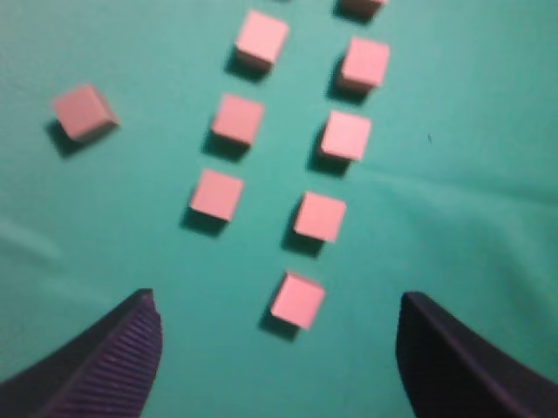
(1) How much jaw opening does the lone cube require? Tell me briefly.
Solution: Maybe 36 mm.
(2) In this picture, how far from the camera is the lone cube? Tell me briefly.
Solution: About 302 mm.
